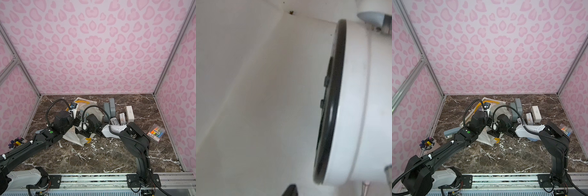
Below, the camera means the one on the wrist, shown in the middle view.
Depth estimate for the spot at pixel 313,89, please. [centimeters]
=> It's roughly 16.6cm from the lens.
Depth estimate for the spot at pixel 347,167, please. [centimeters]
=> It's roughly 9.1cm from the lens.
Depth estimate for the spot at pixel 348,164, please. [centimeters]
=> It's roughly 9.0cm from the lens.
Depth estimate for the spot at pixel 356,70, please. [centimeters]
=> It's roughly 8.4cm from the lens.
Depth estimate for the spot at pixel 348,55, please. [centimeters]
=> It's roughly 8.6cm from the lens.
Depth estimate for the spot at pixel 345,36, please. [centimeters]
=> It's roughly 9.0cm from the lens.
